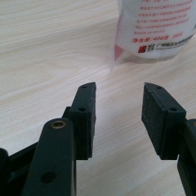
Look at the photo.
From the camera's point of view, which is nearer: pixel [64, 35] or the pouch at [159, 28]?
The pouch at [159, 28].

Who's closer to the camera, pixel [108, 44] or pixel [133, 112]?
Pixel [133, 112].

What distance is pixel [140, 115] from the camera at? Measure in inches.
Roughly 6.4 inches.

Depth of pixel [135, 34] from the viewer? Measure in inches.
Roughly 6.3 inches.

